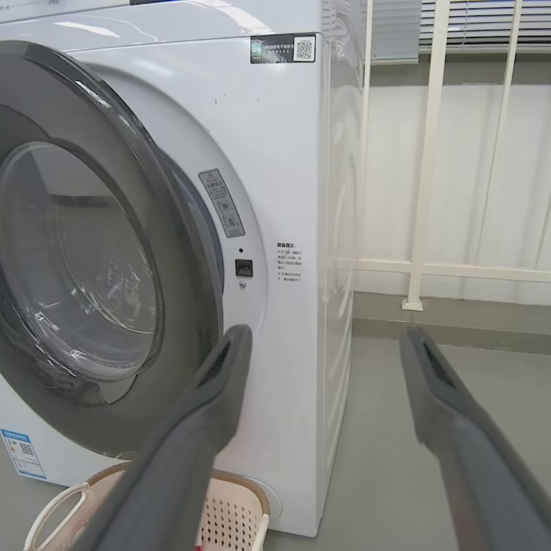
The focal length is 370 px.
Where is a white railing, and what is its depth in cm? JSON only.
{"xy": [462, 270], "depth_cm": 134.8}
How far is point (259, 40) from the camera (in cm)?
37.5
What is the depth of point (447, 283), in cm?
147.7
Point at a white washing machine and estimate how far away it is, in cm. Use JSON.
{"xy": [95, 89], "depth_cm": 35.7}
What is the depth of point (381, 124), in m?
1.32
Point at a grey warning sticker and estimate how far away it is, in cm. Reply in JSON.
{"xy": [210, 177], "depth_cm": 44.9}
